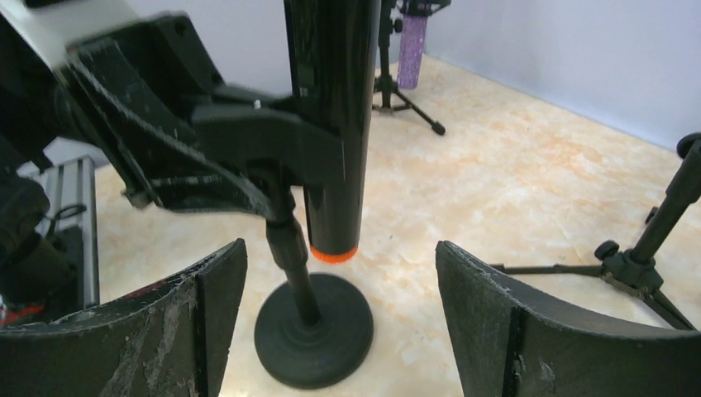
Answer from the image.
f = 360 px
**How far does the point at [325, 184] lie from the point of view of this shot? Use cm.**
17.9 cm

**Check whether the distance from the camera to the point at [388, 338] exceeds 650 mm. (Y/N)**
N

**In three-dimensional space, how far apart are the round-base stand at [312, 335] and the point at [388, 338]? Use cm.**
6.9 cm

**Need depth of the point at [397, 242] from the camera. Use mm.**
408 mm

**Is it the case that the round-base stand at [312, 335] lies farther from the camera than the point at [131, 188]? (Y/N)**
Y

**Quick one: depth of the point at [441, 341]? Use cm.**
31.6 cm

